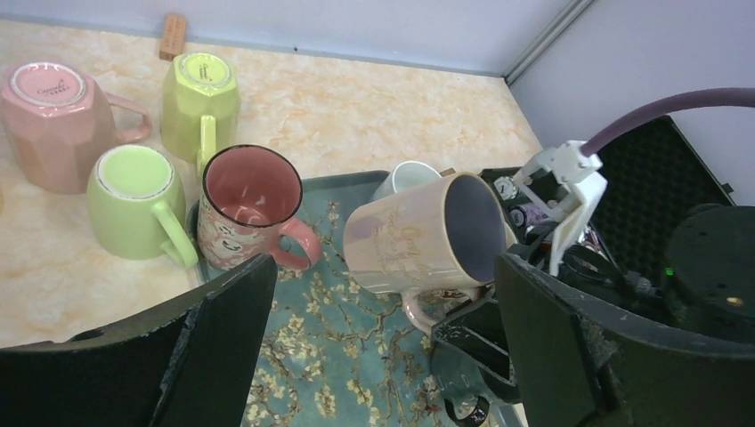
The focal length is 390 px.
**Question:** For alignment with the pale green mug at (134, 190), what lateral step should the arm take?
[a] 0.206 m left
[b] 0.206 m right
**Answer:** a

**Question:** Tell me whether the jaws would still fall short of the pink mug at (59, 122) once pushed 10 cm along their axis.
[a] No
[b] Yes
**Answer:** b

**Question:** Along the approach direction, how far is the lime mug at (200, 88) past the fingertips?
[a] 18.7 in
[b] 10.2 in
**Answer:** b

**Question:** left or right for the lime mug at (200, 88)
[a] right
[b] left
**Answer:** b

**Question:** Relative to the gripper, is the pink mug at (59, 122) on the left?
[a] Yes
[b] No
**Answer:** a

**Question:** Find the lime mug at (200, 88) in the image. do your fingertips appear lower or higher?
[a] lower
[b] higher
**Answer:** a

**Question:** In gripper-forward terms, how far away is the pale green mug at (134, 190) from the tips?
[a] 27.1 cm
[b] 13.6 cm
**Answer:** b

